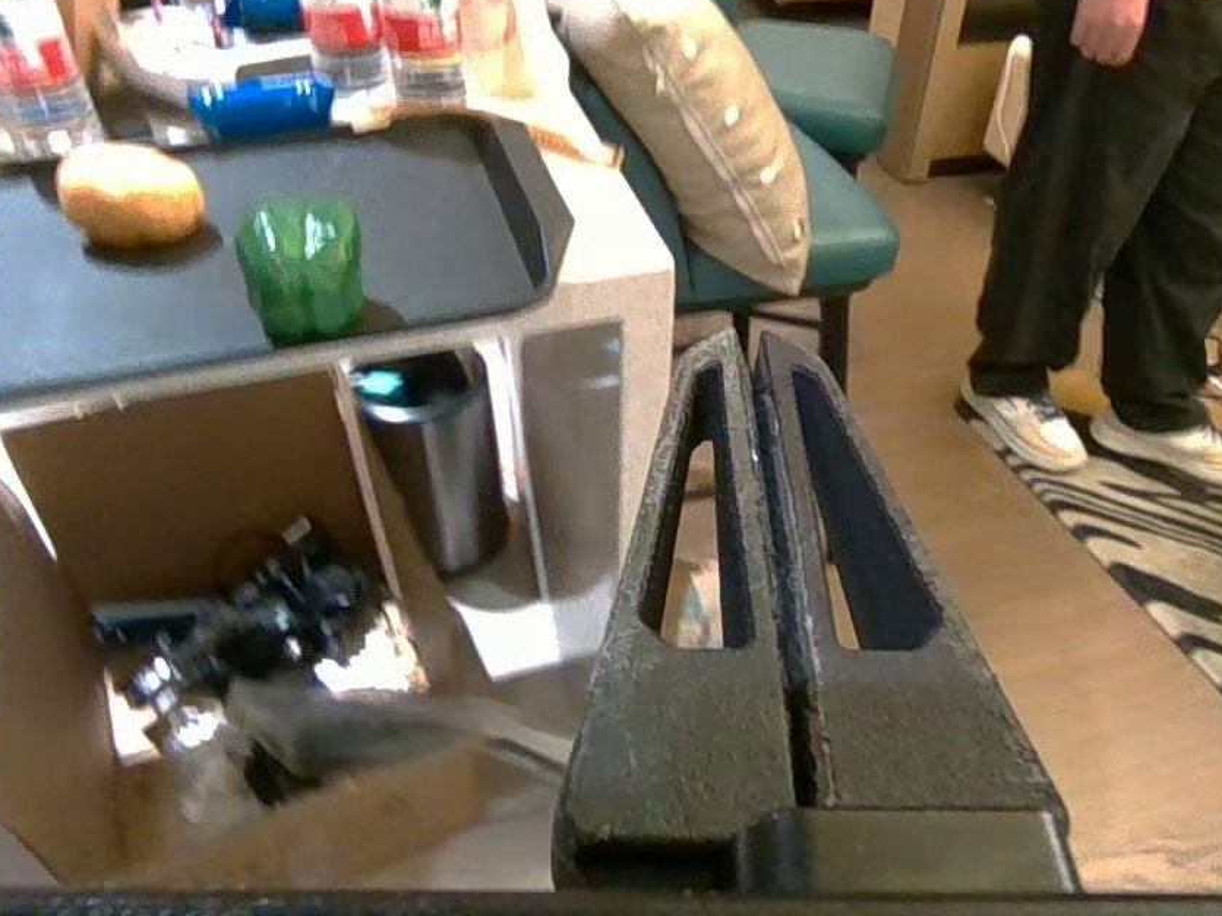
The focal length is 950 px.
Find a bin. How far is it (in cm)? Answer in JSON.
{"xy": [422, 394], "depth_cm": 135.7}
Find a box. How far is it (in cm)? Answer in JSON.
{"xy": [161, 479], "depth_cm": 125.1}
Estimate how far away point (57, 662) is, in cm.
111.7
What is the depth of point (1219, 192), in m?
1.479
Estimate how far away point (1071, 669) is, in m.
1.419
